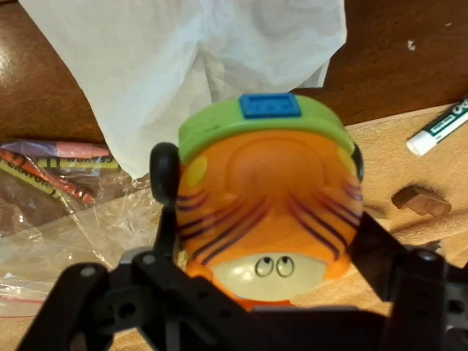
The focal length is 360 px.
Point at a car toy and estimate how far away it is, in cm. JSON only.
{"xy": [269, 195], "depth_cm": 12.7}
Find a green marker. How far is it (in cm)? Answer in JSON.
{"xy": [456, 117], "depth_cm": 32.2}
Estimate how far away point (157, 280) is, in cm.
10.5
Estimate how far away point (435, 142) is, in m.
0.33
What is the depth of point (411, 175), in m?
0.38
